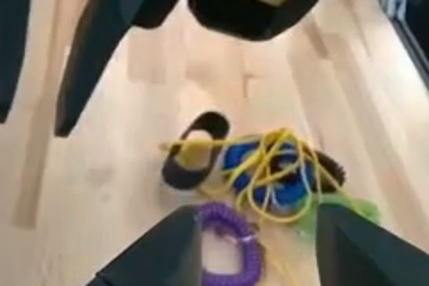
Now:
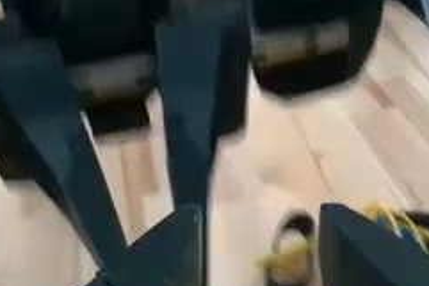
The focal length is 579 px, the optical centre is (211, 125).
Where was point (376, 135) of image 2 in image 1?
[304, 77]
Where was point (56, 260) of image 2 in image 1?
out of view
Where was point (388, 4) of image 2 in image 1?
out of view
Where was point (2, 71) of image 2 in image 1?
moved
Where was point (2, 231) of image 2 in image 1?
out of view
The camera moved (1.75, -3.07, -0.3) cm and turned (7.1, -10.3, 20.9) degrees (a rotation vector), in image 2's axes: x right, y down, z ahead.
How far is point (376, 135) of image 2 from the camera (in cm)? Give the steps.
Match in image 1: (304, 77)
Lens distortion: small
With the camera's turn undone = (304, 77) rotated by (-7.1, 10.3, -20.9) degrees = (401, 96)
Parallax in y = 96 - 135 = -39 px
Pixels from centre = 96 - 125 = -29 px
Depth = (focal length * move down - pixels from centre * move ahead) / parallax = (579 * (-3.07) - (-29) * (-0.3)) / (-39) = (-1777.53 - 8.7) / (-39) = -1786.23 / (-39) = 45.8 cm
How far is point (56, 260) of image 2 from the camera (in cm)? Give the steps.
Match in image 1: out of view, so can't triangulate
Depth by eye ~ 37.4 cm
